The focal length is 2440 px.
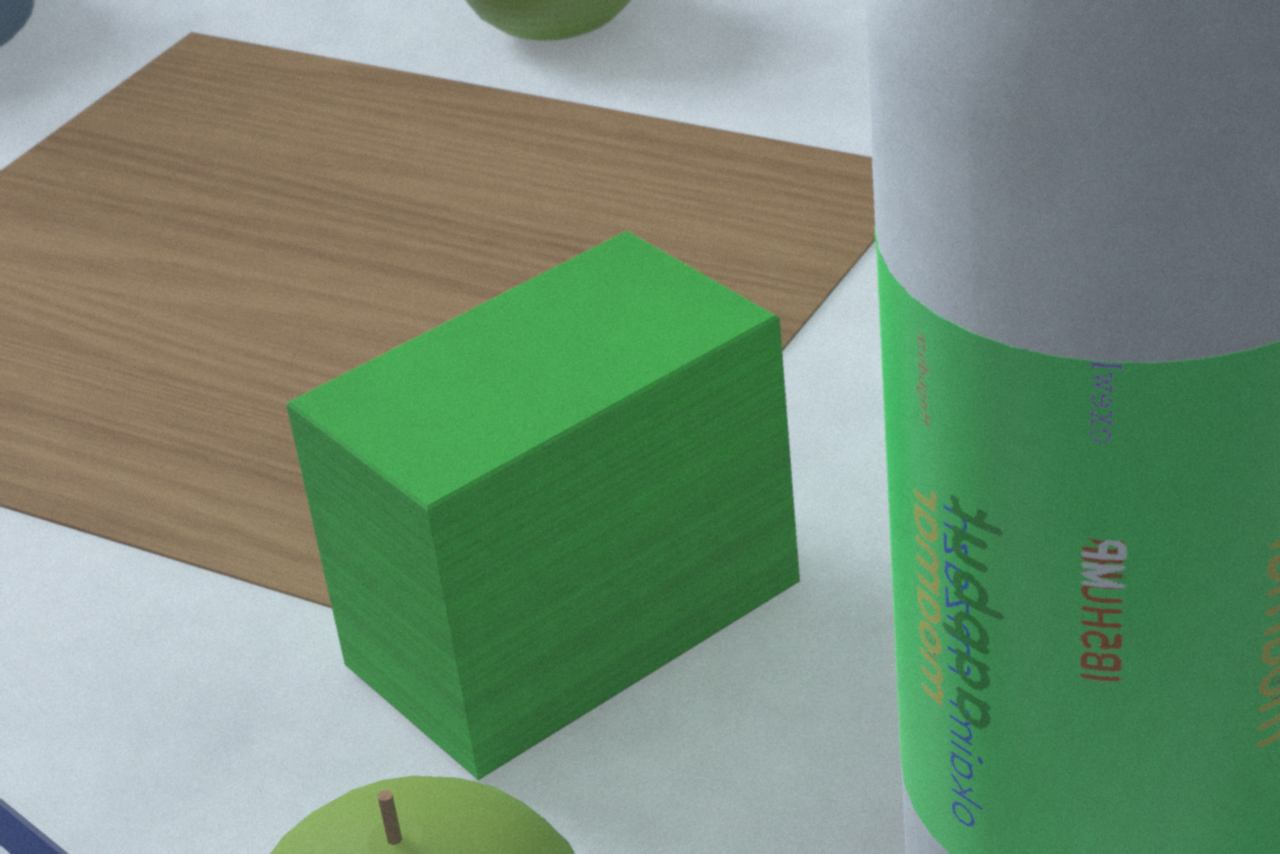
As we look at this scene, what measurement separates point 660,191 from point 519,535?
22.4 cm

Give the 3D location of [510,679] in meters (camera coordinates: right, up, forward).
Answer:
(-0.026, -0.050, 0.487)

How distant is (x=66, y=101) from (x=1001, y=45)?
0.50 metres

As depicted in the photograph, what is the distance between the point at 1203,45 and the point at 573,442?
18.8 centimetres

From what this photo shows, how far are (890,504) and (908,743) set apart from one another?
4.8cm

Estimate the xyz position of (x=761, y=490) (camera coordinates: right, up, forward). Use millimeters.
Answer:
(25, -13, 512)

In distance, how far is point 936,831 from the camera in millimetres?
414

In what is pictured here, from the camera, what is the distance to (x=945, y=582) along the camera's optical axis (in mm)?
377

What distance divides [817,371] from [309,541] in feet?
0.43

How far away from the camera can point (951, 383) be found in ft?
1.16

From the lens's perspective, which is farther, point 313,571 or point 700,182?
point 700,182

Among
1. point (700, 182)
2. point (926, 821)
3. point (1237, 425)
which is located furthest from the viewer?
point (700, 182)

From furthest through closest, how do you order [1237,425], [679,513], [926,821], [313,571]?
[313,571]
[679,513]
[926,821]
[1237,425]

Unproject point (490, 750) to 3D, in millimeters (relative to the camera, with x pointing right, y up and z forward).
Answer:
(-30, -65, 492)

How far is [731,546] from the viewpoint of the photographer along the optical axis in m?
0.51

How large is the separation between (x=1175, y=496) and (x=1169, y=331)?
0.093ft

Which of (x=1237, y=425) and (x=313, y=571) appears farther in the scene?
(x=313, y=571)

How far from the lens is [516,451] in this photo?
46.4cm

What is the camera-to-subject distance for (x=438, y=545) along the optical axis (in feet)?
1.50

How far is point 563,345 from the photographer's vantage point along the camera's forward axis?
0.49 meters

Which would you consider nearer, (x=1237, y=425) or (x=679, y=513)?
(x=1237, y=425)

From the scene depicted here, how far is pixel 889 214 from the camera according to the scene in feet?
1.15

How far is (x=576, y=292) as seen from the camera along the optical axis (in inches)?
19.97
